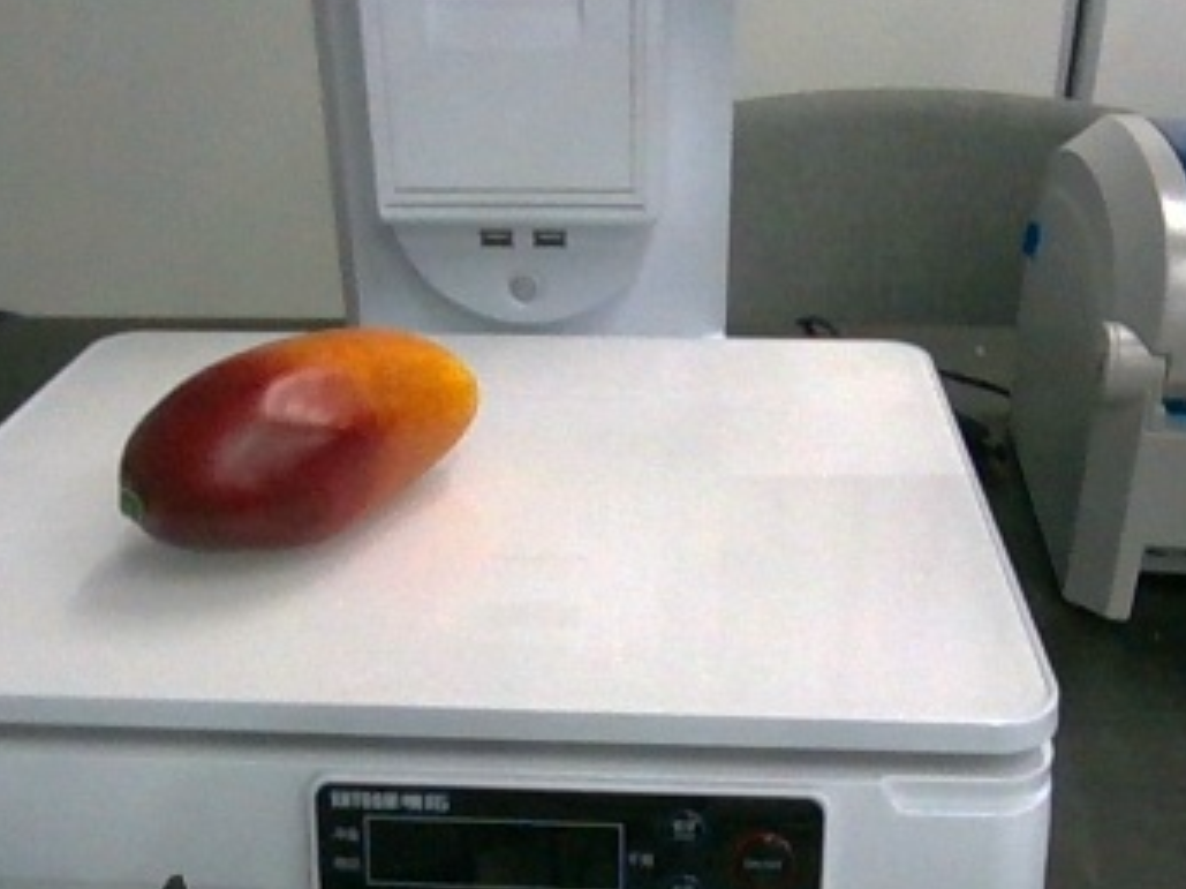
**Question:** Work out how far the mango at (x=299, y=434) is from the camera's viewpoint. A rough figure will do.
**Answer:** ~400 mm.

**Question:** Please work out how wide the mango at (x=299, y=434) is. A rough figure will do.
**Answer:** ~62 mm.

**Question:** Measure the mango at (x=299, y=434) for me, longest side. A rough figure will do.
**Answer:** ~115 mm.

